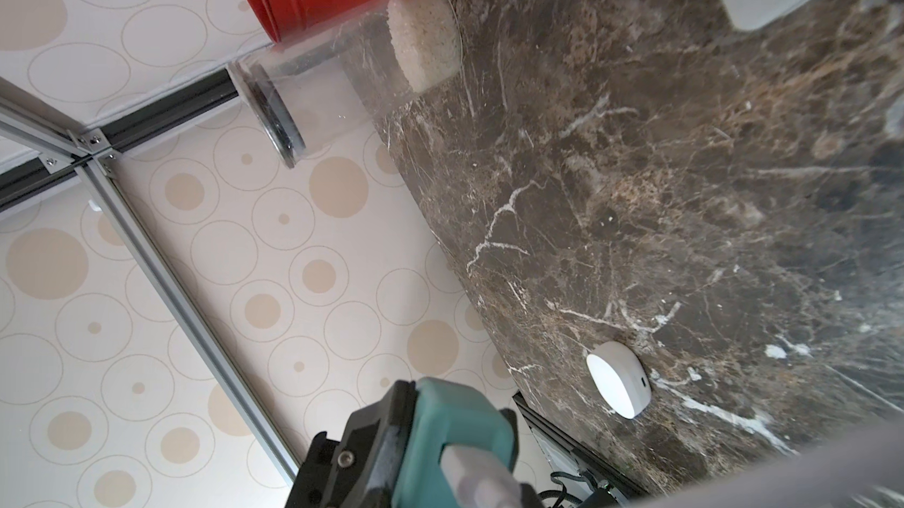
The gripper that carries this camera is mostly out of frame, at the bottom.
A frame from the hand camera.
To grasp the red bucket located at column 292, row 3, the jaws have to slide left.
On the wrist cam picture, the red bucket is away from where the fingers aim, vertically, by 0.142 meters up.
